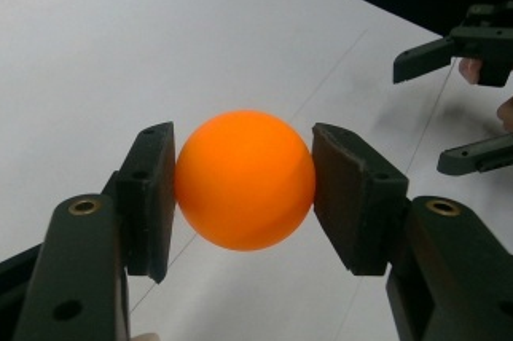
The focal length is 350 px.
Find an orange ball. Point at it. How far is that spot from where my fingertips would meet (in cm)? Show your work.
Where the fingertips would meet: pixel (236, 166), depth ≈ 10.8 cm
Orange ball: pixel (242, 169), depth ≈ 9.0 cm
Ahead = object depth − fingertip depth = 9.0 − 10.8 = -1.8 cm
Right of the fingertips ≈ 0.1 cm
Down from the fingertips ≈ 0.1 cm
Straight-line distance = √(ahead² + right² + down²) = √((-1.8)² + 0.1² + 0.1²) = 1.8 cm
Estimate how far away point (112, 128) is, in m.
0.231
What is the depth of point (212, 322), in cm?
17.3
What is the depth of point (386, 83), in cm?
31.9
